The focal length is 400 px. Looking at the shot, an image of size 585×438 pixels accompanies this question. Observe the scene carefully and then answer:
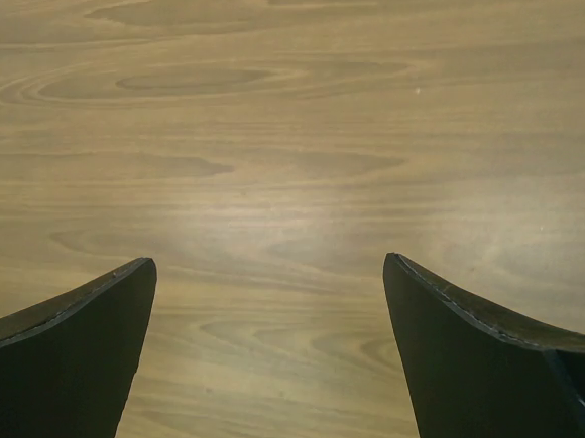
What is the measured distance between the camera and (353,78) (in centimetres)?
30.4

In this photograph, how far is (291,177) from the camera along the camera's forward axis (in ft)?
1.01

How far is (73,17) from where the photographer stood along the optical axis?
389mm

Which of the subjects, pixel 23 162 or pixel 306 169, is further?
pixel 23 162

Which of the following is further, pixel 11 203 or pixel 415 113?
pixel 11 203

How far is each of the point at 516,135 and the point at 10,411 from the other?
0.976ft

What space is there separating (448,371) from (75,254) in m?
0.35

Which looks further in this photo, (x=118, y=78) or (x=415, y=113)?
(x=118, y=78)

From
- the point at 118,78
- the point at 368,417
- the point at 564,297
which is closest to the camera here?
the point at 564,297

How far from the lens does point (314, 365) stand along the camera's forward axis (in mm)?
288

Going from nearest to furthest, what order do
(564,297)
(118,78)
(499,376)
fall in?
(499,376) → (564,297) → (118,78)

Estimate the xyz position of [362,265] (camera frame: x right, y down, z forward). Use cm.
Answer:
(5.0, 3.3, 28.7)

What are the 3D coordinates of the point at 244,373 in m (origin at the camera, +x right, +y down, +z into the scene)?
(-0.036, 0.117, 0.301)

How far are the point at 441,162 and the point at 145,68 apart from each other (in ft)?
0.88

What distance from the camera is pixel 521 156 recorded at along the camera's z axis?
0.875 feet

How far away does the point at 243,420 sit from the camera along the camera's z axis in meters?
0.30

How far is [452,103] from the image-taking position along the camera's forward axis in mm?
283

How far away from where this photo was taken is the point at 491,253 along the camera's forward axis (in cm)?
26.5

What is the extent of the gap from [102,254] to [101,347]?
0.27m

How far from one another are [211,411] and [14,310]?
0.22 meters

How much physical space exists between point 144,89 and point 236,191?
13.6 centimetres

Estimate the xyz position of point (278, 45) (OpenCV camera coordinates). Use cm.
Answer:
(-1.1, -14.2, 32.4)

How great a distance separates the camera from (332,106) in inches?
12.05
